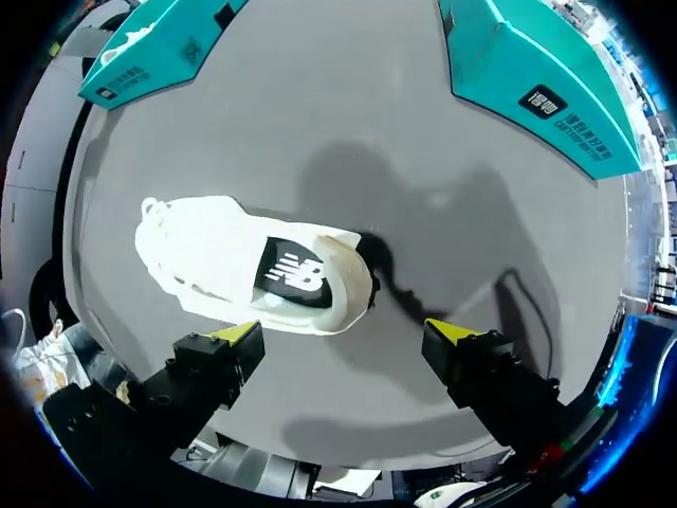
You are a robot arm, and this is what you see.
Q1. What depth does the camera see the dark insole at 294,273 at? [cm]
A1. 19.9 centimeters

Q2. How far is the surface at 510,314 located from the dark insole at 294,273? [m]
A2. 0.277 meters

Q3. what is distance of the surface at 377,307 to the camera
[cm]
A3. 23.6 centimeters

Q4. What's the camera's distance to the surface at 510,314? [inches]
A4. 8.9 inches

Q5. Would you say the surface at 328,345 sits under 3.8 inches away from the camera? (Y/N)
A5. N

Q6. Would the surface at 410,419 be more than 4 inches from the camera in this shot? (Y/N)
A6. Y

